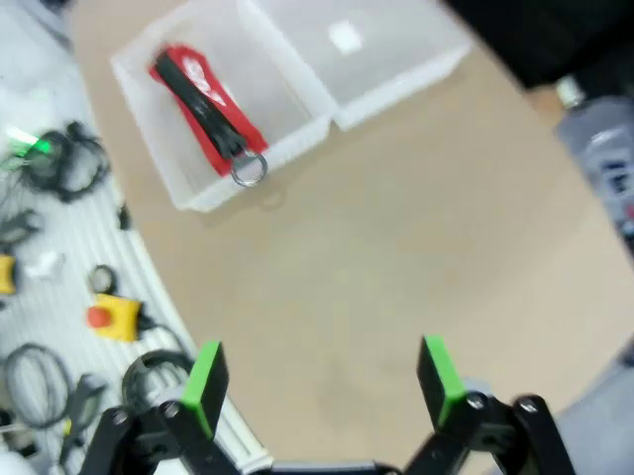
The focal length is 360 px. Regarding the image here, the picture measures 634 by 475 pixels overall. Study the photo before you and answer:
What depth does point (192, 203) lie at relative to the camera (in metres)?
0.393

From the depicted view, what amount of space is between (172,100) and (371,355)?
0.464 m

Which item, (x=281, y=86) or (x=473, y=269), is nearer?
(x=473, y=269)

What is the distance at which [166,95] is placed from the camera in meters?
0.495

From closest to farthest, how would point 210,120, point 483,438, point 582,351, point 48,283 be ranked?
point 483,438
point 210,120
point 582,351
point 48,283

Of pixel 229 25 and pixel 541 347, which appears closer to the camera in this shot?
pixel 541 347

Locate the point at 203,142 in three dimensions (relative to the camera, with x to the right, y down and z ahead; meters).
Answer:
(-0.147, -0.133, 0.438)

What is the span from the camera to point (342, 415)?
41.4 cm

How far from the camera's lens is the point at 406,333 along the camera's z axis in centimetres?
42.4

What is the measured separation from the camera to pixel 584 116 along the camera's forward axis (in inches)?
54.15

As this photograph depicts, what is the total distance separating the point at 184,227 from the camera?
1.520 feet

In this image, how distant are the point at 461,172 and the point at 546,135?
0.547 feet

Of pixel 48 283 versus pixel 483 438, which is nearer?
pixel 483 438

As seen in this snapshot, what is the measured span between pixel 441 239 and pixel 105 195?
61.9 cm

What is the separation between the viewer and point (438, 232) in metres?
0.439

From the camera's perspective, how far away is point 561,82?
0.462 meters

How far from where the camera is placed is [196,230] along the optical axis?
0.461 metres

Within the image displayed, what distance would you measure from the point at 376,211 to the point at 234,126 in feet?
0.663

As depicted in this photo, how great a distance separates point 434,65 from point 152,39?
16.00 inches

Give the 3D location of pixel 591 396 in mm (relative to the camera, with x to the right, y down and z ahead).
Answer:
(1187, 657, 1127)

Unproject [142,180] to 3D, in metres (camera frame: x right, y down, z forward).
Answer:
(-0.255, -0.093, 0.478)

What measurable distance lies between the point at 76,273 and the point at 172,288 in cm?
33.0

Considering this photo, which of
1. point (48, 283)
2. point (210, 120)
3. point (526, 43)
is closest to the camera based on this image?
point (210, 120)
